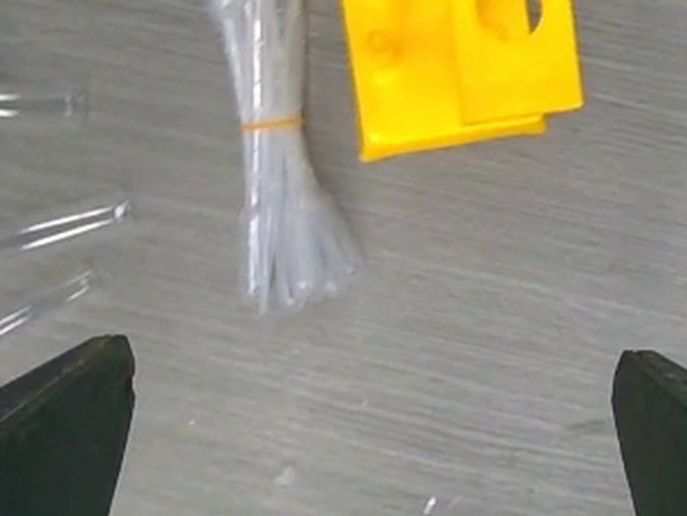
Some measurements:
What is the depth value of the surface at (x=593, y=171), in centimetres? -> 36.8 cm
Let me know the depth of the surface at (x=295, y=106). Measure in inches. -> 13.9 in
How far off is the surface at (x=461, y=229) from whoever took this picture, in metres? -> 0.374 m
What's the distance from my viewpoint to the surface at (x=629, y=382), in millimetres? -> 137 mm
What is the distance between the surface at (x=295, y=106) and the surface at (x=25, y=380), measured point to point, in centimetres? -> 24.3 cm
